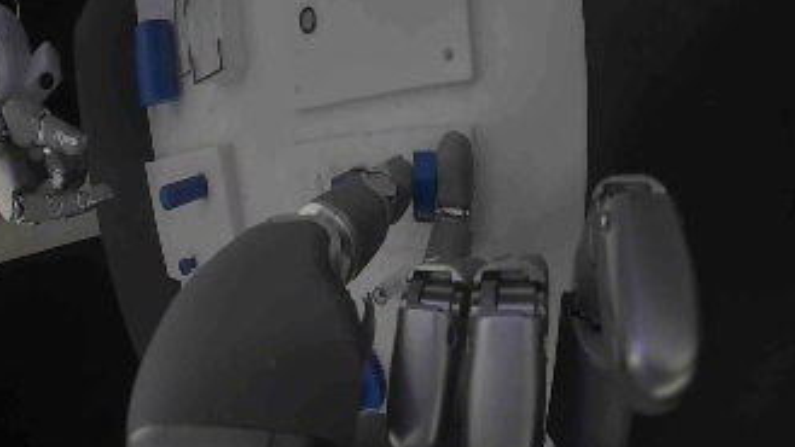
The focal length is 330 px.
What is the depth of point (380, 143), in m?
0.17
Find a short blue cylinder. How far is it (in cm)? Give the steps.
Location: (155, 68)
Opposite edges: (151, 19), (160, 101)
Size in pixels = √((160 − 151)² + (101 − 19)²) = 82 px
True size ≈ 5.9 cm
Distance from the camera = focal length × true size ÷ size in pixels = 330 × 5.9 ÷ 82 = 23.7 cm
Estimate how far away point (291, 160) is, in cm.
19.7
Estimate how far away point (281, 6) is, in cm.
17.6
